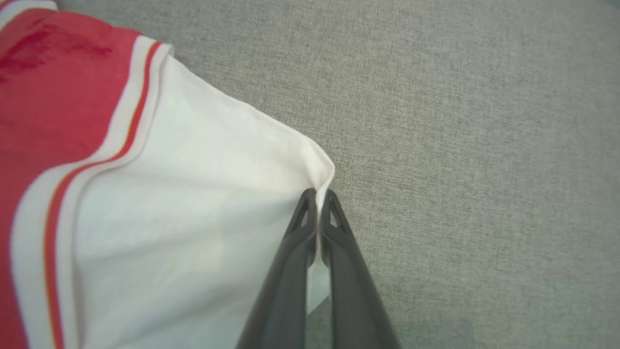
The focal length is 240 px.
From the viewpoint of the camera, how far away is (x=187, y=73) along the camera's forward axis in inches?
4.22

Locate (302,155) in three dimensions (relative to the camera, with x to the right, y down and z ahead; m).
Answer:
(-0.003, -0.008, 0.104)

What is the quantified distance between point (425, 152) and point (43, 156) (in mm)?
171

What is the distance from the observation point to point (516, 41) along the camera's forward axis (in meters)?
0.141

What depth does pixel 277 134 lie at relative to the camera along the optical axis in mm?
106

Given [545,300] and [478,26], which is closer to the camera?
[545,300]

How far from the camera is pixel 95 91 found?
101 mm

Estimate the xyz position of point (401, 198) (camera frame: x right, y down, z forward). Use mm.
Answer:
(44, 13, 113)

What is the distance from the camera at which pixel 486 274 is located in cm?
11.2

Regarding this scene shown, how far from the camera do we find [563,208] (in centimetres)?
12.3

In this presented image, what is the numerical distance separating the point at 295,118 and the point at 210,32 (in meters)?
0.063

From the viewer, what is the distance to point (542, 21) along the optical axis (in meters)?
0.150

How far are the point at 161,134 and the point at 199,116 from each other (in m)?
0.018

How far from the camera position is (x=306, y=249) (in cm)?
7.2

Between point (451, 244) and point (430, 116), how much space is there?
65 millimetres

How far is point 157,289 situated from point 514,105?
19.9cm

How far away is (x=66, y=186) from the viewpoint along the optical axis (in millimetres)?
91

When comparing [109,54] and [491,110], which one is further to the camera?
[491,110]

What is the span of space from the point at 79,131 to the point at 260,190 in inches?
3.23

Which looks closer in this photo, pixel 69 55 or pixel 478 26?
pixel 69 55

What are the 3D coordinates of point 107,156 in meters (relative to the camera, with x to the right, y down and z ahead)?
(-0.084, -0.007, 0.097)
